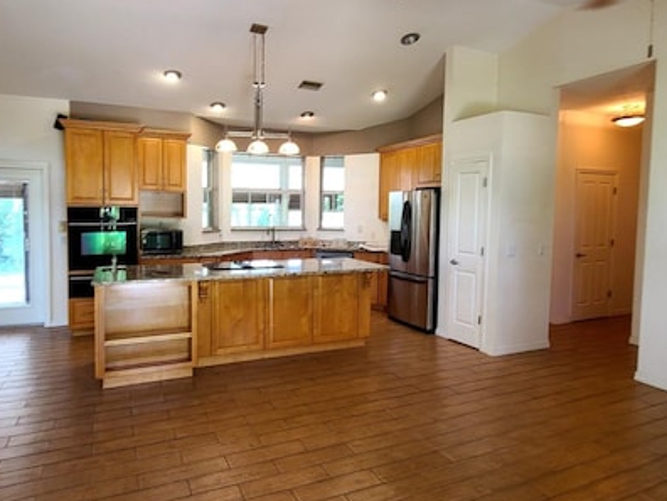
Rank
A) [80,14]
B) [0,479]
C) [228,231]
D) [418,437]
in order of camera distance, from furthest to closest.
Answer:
[228,231] > [80,14] > [418,437] > [0,479]

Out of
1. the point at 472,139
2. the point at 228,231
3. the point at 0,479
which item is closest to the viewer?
the point at 0,479

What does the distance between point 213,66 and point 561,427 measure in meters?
4.71

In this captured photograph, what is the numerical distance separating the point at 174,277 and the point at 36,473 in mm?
1780

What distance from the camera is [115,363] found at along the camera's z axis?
3846 millimetres

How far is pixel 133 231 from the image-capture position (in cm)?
554

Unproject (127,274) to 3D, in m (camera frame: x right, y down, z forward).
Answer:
(-1.84, 0.21, 3.95)

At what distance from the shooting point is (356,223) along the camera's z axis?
7.56m

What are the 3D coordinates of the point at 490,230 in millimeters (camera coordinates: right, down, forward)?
(1600, -215, 4869)

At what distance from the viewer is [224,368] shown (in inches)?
168

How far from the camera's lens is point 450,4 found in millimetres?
4357

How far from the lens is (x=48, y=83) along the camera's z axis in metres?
5.01

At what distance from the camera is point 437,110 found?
644 centimetres

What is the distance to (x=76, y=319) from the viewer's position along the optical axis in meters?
5.16

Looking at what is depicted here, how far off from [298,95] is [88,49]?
2.56 metres

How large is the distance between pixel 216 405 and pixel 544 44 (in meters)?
4.80

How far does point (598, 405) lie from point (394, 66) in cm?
402

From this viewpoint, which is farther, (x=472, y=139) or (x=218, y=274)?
(x=472, y=139)

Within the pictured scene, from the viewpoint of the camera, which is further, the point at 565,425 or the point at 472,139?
the point at 472,139

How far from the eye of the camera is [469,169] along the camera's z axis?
16.8ft

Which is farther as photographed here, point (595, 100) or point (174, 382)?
point (595, 100)

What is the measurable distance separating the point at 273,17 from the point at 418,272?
328cm

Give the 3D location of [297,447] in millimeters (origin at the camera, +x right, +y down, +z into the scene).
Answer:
(-243, 1251, 2939)
